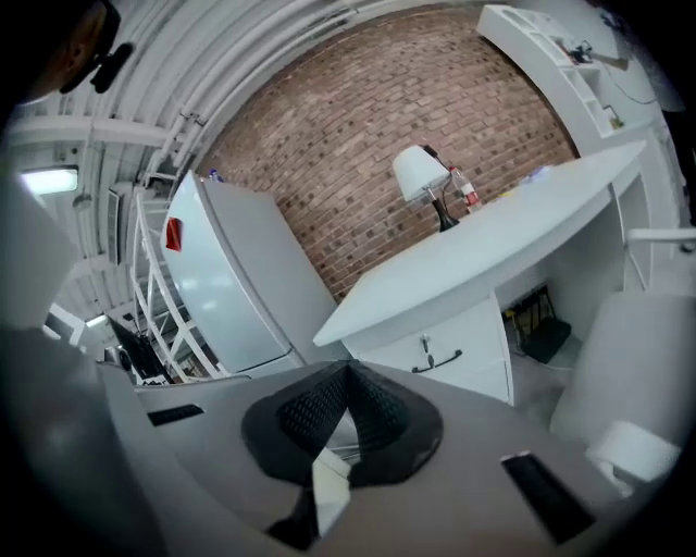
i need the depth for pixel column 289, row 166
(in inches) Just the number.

36.0

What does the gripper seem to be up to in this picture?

It seems to be facing a white desk and its drawer, perhaps about to open the drawer, though no clear action is visible yet.

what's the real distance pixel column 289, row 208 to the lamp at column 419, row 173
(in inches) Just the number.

31.6

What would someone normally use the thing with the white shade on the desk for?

Lighting up the desk

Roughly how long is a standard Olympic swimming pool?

A standard Olympic swimming pool is 50 metres long.

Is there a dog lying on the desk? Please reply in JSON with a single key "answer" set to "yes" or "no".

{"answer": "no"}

